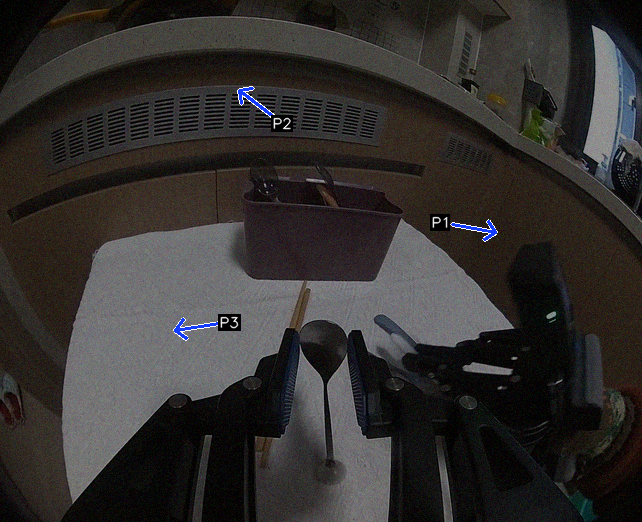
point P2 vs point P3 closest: point P3
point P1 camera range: 72 cm
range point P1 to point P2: 87 cm
